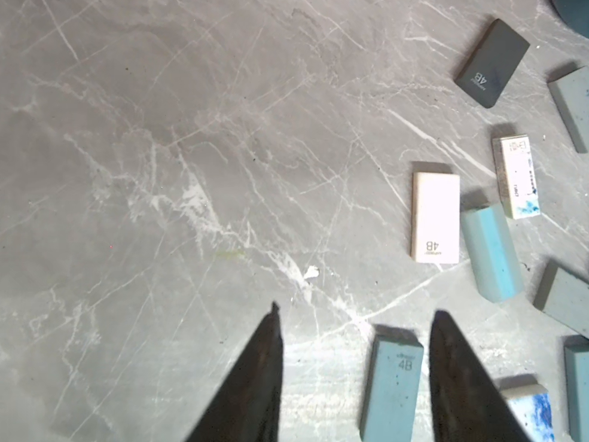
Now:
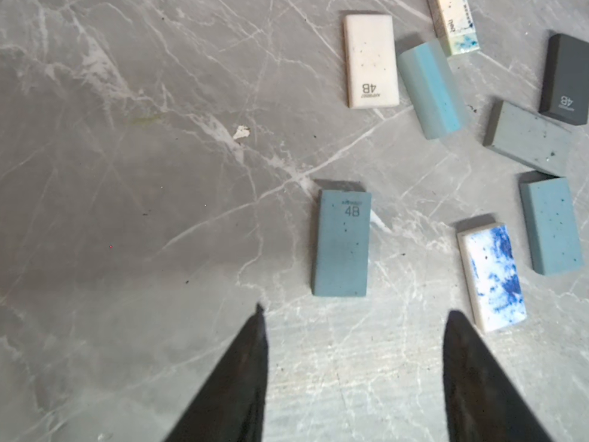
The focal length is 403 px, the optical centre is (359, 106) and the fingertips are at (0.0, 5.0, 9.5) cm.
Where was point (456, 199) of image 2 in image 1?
[502, 356]
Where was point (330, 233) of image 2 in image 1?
[383, 384]
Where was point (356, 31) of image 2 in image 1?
[426, 189]
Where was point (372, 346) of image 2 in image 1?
out of view
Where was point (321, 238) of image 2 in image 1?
[374, 386]
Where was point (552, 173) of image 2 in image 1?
out of view
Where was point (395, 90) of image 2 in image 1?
[456, 249]
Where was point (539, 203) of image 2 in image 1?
[583, 374]
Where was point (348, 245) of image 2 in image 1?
[399, 397]
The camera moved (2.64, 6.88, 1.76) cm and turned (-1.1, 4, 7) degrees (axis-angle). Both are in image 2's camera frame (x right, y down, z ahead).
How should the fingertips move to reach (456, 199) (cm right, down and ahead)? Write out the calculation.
In image 1: (502, 356)
Lens distortion: small, but non-square pixels can throw off triangulation
Estimated depth ~ 21.1 cm
Right of the camera ~ 5.1 cm
Down from the camera ~ 4.6 cm
From the fingertips = (right, down, depth) - fingertips = (5.1, 4.6, 21.1) - (0.0, 5.0, 9.5) = (5.1, -0.4, 11.6) cm
Would closing now pinch that exact spot? no
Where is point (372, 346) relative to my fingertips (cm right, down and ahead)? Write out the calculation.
In image 1: out of view, so can't triangulate
Estimated depth ~ 19.1 cm
Right of the camera ~ 0.6 cm
Down from the camera ~ 10.7 cm
From the fingertips = (right, down, depth) - fingertips = (0.6, 10.7, 19.1) - (0.0, 5.0, 9.5) = (0.6, 5.7, 9.6) cm
Would closing now pinch that exact spot? no
